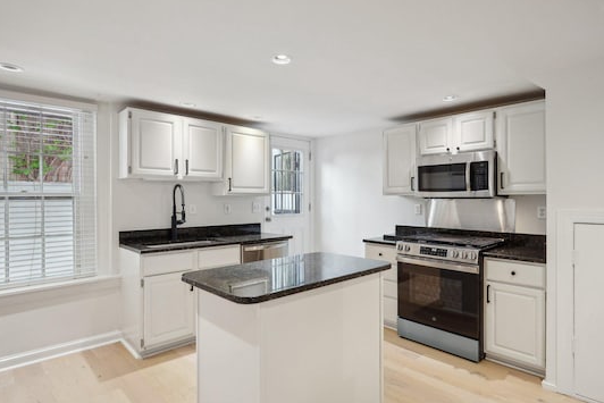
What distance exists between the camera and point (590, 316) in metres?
2.34

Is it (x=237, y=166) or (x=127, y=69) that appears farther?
(x=237, y=166)

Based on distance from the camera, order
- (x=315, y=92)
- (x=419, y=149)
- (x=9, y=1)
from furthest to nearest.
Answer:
(x=419, y=149), (x=315, y=92), (x=9, y=1)

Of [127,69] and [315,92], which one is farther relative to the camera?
[315,92]

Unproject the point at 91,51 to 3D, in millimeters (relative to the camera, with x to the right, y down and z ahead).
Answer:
(-1313, -940, 2259)

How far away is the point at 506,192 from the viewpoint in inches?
122

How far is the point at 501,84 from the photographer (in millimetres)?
2825

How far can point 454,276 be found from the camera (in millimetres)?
3080

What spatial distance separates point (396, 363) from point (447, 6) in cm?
266

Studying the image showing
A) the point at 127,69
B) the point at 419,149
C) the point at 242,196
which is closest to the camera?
the point at 127,69

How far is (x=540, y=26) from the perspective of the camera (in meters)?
1.82

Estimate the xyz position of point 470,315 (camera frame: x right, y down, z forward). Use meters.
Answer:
(1.43, 0.96, 2.99)

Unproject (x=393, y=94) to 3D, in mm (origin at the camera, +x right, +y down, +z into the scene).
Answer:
(828, -963, 3152)

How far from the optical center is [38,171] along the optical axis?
320cm

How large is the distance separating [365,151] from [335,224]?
1.16 m

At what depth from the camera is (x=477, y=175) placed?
10.6 ft

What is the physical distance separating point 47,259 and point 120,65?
6.33 ft

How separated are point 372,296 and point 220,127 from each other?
2.53 meters

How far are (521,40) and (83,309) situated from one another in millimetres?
4082

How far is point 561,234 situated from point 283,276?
200 cm

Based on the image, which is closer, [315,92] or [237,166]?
[315,92]

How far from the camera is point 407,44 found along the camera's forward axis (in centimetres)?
210

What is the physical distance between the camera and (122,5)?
1.70 meters
